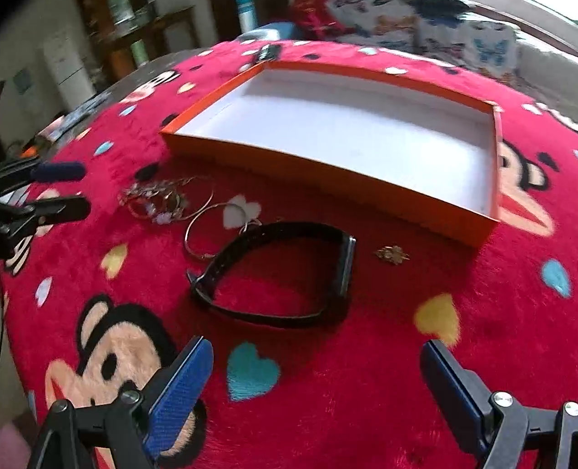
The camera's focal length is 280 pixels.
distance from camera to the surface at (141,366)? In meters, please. The surface at (141,366) sits about 0.142 meters away.
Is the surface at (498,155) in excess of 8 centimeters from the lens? Yes.
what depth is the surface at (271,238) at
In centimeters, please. That's 18.1 centimeters.
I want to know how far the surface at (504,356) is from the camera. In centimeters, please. 11.1 centimeters, roughly.
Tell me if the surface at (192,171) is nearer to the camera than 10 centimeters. No.
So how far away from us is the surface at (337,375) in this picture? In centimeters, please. 12.6 centimeters from the camera.
